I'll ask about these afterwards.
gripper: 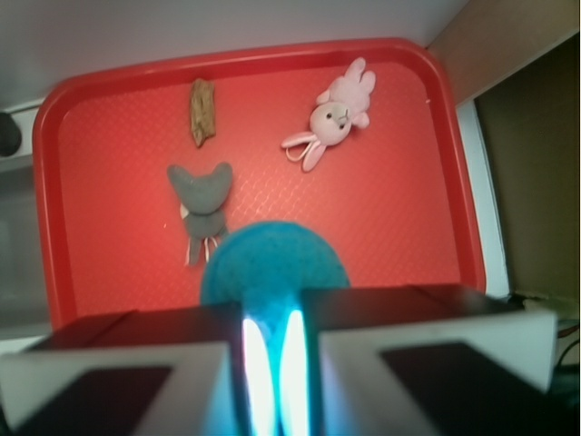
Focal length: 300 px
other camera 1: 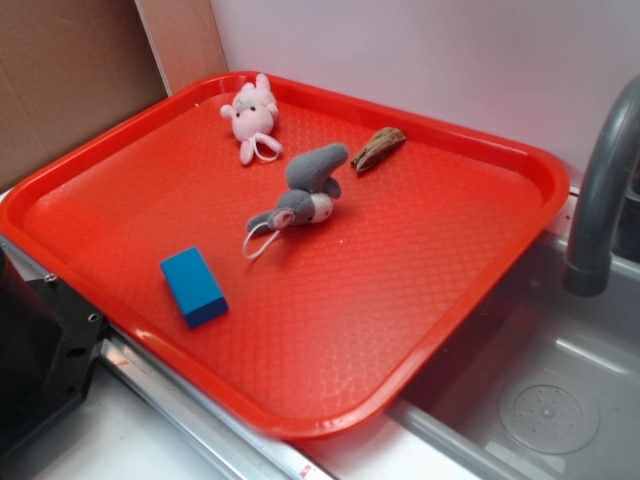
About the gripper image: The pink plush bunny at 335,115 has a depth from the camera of 27.8 cm.
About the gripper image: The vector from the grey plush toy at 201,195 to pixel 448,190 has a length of 24.7 cm.
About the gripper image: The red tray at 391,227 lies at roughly 30.0 cm from the camera.
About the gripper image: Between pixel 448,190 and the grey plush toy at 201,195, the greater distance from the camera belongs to pixel 448,190.
